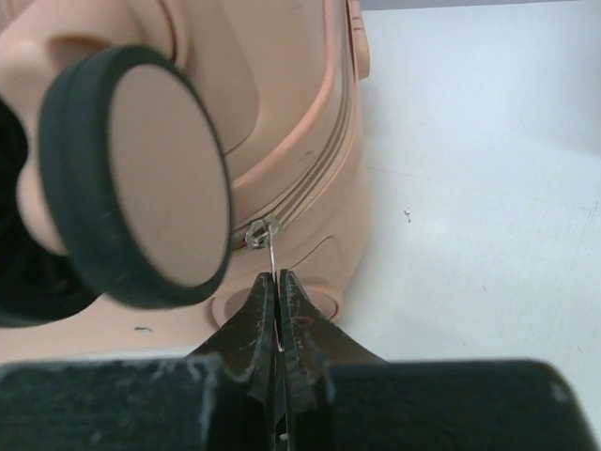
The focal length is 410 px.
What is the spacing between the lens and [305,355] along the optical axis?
0.231 feet

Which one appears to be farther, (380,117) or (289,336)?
(380,117)

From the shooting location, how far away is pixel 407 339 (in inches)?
8.75

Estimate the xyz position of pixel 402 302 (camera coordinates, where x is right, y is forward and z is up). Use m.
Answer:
(0.060, 0.238, -0.046)

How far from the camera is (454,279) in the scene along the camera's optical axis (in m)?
0.238

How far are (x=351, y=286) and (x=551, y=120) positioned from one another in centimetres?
19.7

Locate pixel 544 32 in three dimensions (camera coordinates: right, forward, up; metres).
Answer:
(0.219, 0.363, 0.174)

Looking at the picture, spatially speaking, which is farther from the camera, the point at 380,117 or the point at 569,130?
the point at 380,117

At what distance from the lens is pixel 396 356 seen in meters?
0.218

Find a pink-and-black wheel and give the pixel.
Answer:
[135, 178]

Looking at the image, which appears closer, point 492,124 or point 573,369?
point 573,369

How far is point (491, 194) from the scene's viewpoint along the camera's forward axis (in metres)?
0.270

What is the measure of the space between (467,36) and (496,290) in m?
0.277

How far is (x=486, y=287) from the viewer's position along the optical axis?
230mm

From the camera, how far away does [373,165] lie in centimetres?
31.6

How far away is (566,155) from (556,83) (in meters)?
0.082

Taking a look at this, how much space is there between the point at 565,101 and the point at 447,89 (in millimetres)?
89

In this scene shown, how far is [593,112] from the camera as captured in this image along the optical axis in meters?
0.291
